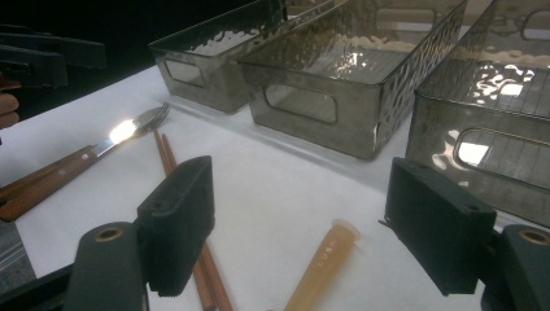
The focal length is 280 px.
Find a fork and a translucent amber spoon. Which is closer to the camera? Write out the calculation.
Fork: at (97, 152), depth ~ 32.7 cm
Translucent amber spoon: at (324, 258), depth ~ 18.5 cm
Comparison: 18.5 < 32.7
Answer: translucent amber spoon
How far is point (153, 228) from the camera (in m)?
0.064
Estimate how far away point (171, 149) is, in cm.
31.9
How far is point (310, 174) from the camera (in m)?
0.255
